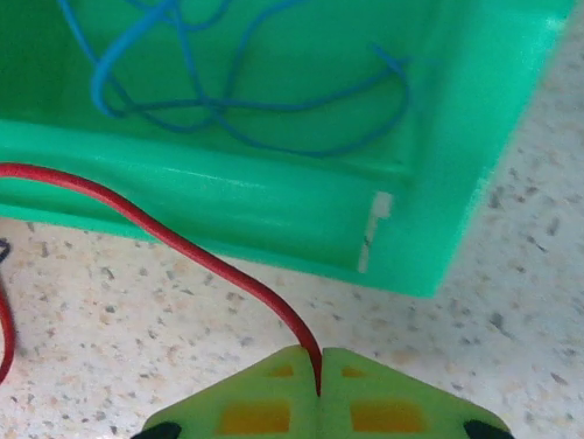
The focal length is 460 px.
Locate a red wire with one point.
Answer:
(175, 239)

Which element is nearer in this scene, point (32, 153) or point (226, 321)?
point (32, 153)

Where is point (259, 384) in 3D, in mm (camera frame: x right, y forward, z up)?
(-5, 76, -27)

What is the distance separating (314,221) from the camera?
0.086 metres

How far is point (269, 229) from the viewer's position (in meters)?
0.090

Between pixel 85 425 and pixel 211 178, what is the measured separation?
0.326 ft

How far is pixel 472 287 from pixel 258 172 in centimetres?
6.9

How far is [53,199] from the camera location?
0.325ft

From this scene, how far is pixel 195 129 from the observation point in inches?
5.03

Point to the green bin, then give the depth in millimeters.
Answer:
(452, 152), 61 millimeters

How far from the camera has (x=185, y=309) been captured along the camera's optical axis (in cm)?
13.3

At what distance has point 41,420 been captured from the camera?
5.63 inches

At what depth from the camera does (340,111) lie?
12.0 centimetres

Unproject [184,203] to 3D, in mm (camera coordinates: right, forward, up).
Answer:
(-21, 91, 3)

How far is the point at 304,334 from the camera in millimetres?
90

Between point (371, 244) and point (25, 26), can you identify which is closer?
point (371, 244)

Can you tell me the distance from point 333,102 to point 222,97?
3.1cm

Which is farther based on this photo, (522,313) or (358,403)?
(522,313)

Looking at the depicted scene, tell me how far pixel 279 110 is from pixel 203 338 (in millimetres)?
68
